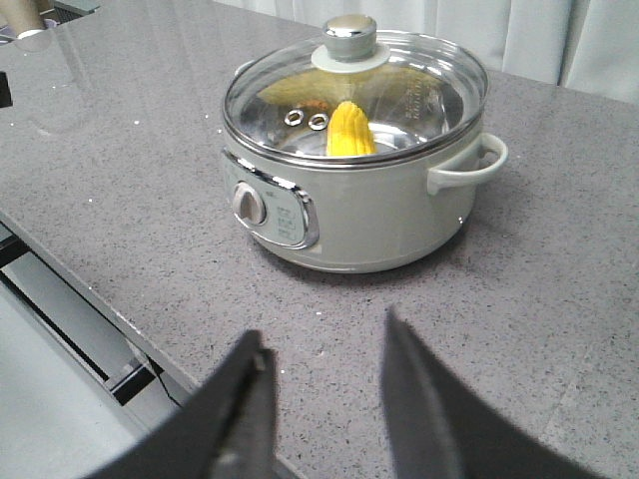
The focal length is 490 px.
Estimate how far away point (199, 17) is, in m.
1.04
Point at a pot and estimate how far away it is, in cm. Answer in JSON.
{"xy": [351, 212], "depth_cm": 38.8}
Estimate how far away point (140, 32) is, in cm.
99.6
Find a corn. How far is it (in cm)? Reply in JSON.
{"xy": [349, 132], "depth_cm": 48.6}
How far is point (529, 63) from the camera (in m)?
0.71
